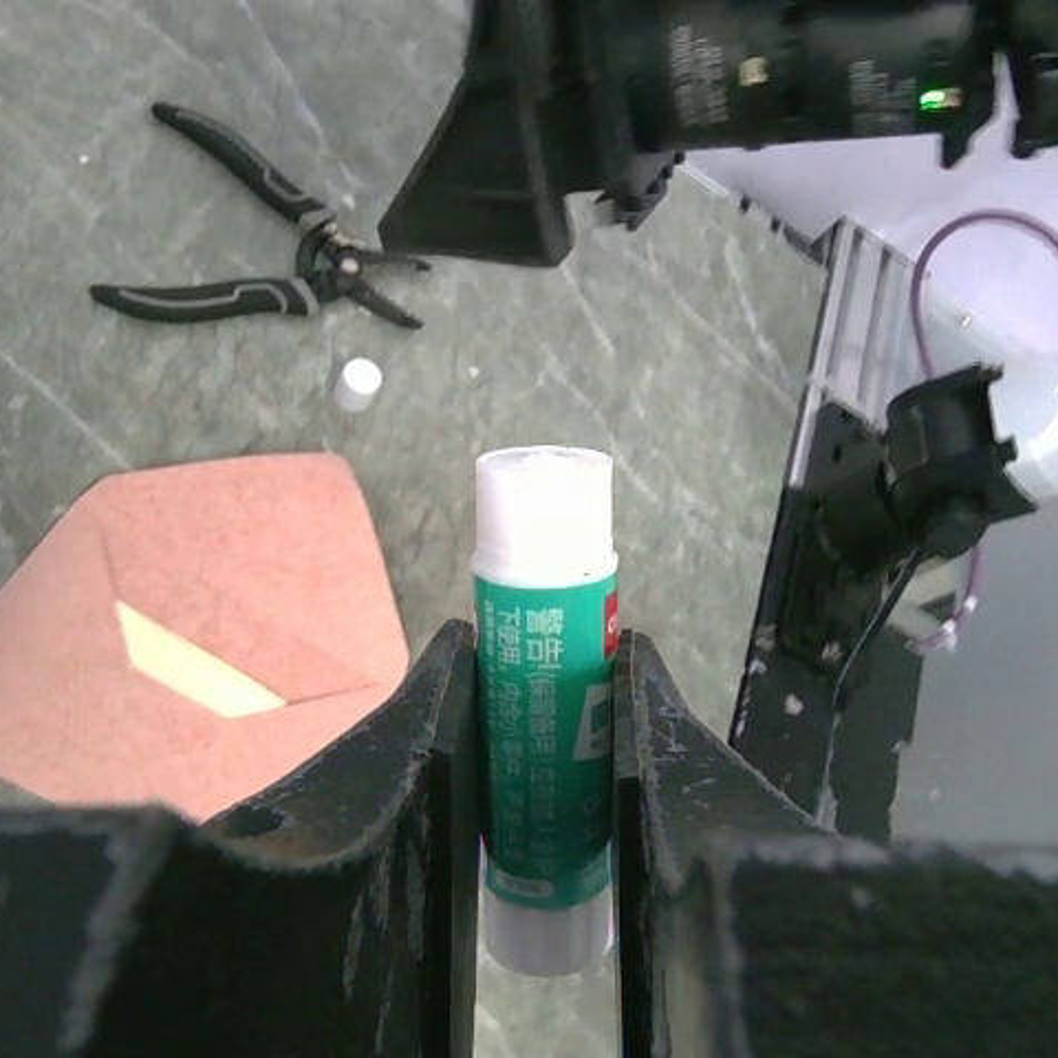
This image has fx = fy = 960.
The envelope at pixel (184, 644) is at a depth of 412 millimeters.
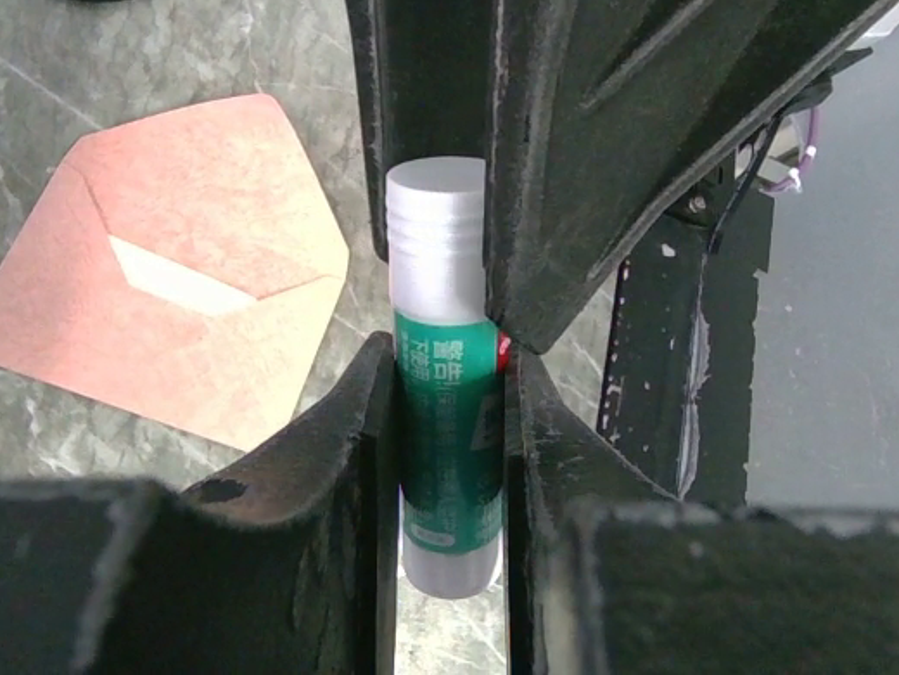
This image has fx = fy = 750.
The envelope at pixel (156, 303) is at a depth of 399 millimeters.
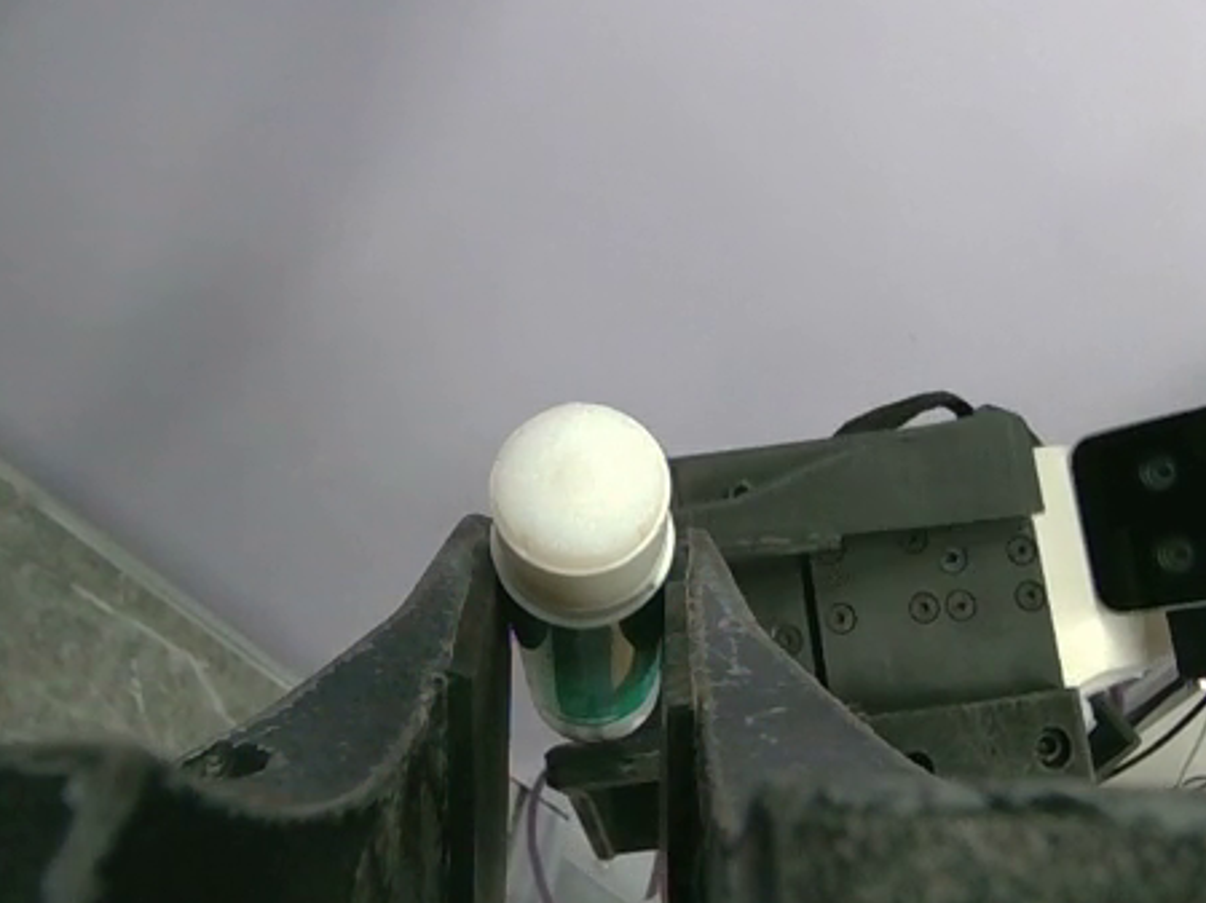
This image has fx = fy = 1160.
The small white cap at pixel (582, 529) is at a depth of 108 millimeters.
